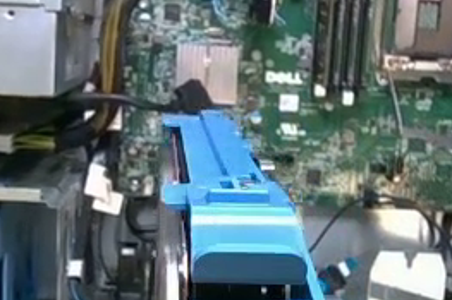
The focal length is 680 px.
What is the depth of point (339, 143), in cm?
50.0
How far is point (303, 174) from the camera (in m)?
0.50
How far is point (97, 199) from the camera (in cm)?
44.5
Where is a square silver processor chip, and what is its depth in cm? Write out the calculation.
Pixel: (212, 64)
Opposite edges: (176, 74), (238, 74)
Apparent size = 238 − 176 = 62 px
Physical size ≈ 4.4 cm
Depth = focal length × physical size / apparent size = 680 × 4.4 / 62 = 48.3 cm
